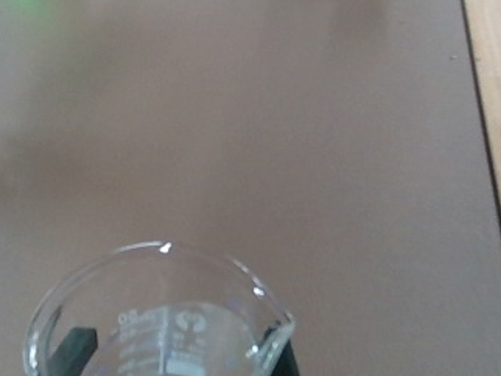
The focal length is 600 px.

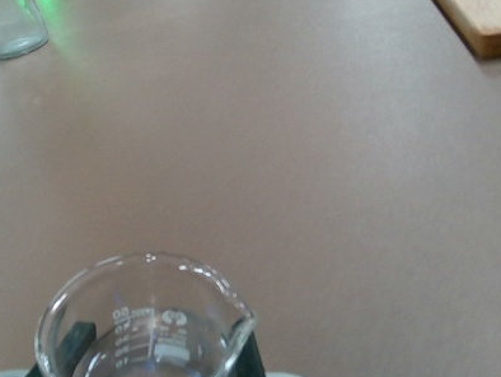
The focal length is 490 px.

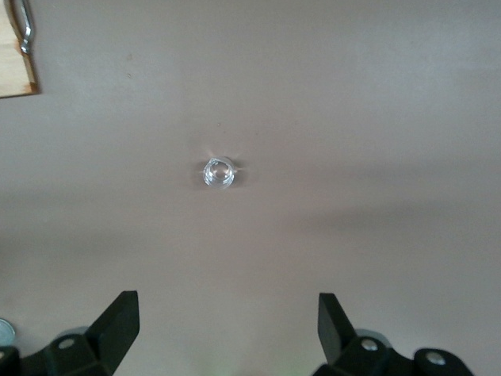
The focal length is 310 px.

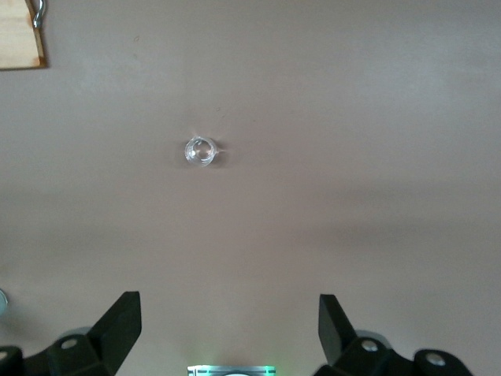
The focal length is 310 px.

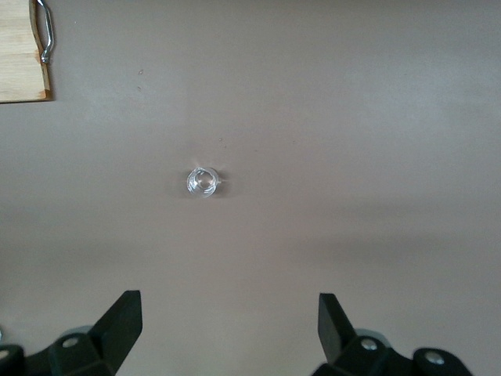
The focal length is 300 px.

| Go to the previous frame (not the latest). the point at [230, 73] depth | 21.0 inches. |
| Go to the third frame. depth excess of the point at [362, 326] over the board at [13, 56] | 5.7 inches. |
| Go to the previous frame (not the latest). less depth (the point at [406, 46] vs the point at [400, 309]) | The point at [406, 46]. |
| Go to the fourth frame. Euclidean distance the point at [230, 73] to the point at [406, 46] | 12.1 inches. |
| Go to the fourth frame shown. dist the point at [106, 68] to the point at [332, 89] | 15.7 inches. |
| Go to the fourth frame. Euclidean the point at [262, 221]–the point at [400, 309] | 14.1 inches. |
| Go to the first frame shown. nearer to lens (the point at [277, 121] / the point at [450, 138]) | The point at [450, 138]. |
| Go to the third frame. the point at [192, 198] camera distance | 22.0 inches. |
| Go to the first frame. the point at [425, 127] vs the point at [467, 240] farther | The point at [425, 127]. |
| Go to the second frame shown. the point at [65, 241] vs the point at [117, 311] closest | The point at [117, 311]. |
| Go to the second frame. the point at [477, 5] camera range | 14.0 inches. |
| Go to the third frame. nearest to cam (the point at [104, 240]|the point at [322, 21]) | The point at [322, 21]. |
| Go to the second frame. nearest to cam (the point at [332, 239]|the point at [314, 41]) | The point at [332, 239]. |
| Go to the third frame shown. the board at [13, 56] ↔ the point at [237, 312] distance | 23.3 inches. |
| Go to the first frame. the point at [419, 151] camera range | 14.4 inches. |
